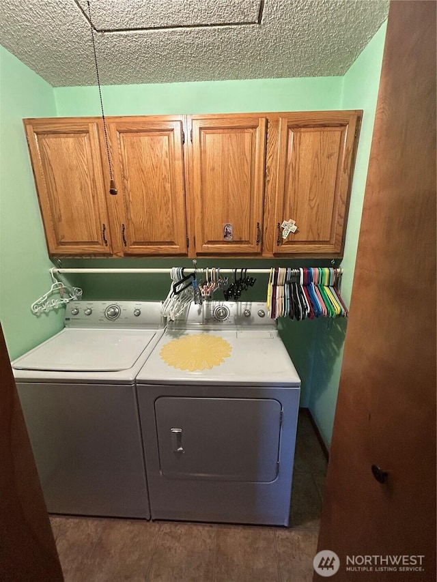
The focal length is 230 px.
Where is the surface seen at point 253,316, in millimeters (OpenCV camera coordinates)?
(258, 185, 1706)

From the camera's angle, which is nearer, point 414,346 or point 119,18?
point 414,346

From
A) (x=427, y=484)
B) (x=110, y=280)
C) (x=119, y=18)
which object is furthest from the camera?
(x=110, y=280)

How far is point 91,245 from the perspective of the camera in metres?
1.59

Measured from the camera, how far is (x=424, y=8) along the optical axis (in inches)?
18.4

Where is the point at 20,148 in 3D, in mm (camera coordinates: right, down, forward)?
(-1194, -862, 1405)

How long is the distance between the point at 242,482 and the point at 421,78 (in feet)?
5.75

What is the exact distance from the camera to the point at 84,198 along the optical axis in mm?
1507

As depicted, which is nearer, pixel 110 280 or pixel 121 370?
pixel 121 370

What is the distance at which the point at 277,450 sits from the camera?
125 cm

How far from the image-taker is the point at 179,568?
1222mm

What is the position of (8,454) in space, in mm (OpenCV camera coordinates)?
(-537, 419, 595)

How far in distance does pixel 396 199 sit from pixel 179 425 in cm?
132

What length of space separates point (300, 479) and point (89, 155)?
2.59m

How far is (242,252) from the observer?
1.55m

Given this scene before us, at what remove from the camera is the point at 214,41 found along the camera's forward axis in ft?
4.16

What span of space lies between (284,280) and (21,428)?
57.5 inches

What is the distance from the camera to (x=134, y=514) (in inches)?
55.9

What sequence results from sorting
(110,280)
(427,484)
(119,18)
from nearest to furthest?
(427,484) < (119,18) < (110,280)

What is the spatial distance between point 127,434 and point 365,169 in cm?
195

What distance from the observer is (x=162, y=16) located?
1121 millimetres

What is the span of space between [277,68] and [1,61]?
161 centimetres
